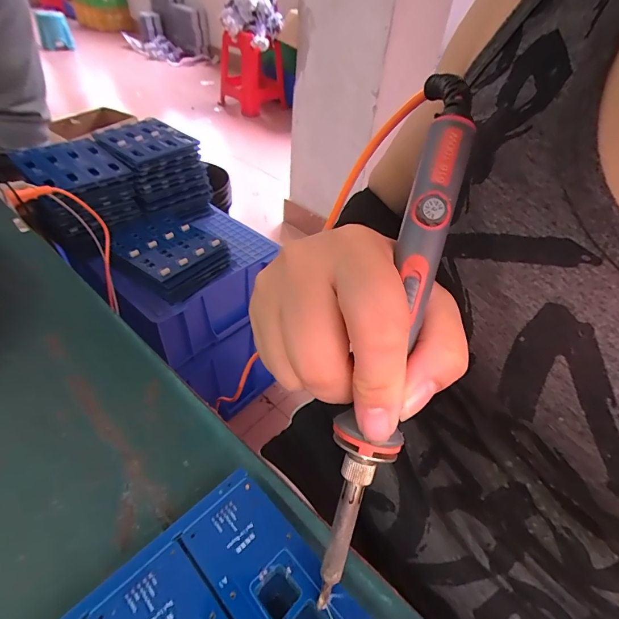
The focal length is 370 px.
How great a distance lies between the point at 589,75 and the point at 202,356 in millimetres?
825

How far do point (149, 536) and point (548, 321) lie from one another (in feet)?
0.658

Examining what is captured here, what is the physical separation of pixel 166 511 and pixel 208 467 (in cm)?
2.8

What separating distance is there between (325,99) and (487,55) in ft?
4.392

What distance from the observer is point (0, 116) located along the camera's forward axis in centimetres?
92.0

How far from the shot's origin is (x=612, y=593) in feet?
0.577

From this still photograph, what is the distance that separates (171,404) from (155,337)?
23.19 inches

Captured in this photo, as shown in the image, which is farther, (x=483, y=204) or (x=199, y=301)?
(x=199, y=301)

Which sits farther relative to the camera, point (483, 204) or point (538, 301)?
point (483, 204)

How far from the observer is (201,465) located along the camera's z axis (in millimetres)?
204

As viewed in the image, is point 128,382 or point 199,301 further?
point 199,301

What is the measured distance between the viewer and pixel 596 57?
145mm

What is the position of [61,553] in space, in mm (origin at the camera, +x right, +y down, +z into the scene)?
(-114, 112, 173)

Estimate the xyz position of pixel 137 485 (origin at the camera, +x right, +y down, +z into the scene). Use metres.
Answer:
(-0.089, 0.091, 0.195)

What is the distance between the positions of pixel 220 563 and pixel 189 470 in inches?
2.15

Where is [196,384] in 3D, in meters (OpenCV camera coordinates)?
(-0.275, 0.181, 0.908)

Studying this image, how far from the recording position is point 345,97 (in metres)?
1.329

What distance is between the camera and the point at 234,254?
0.873 m

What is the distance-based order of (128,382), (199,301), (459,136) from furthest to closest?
(199,301)
(128,382)
(459,136)

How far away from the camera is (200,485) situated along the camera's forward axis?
19.8cm

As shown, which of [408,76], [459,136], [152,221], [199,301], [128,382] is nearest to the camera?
[459,136]

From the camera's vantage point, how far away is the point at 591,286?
13.4 centimetres

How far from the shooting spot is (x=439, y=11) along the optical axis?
129.2 cm
